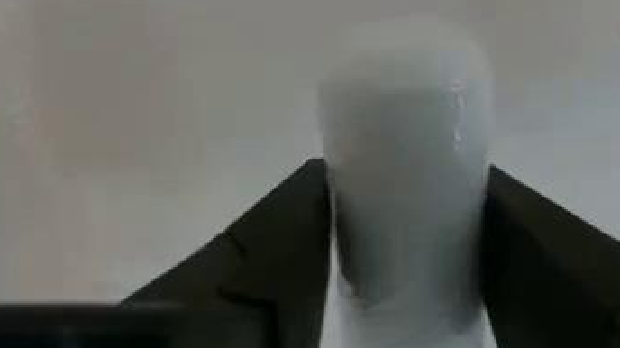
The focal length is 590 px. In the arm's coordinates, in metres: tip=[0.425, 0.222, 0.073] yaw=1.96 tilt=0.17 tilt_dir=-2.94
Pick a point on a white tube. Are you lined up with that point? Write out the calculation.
White tube: at (404, 159)
Where the gripper would land: (409, 193)
Gap right in the image ≈ -0.004 m
Gap up in the image ≈ 0.012 m
Image right, in the arm's axes = (cos(yaw), sin(yaw)) = (cos(1.96), sin(1.96)) = (-0.379, 0.925)
Image up, in the arm's axes = (-sin(yaw), cos(yaw)) = (-0.925, -0.379)
Move = gap right * image right + gap up * image up = -0.004 * (-0.379, 0.925) + 0.012 * (-0.925, -0.379) = (-0.010, -0.008) m
New position = tip + move = (0.425, 0.222) + (-0.010, -0.008) = (0.415, 0.214) m
Distance to move = sqrt((-0.010)^2 + (-0.008)^2) = 0.013 m
Lined up (within 0.02 m)? 0.013 < 0.02, so yes
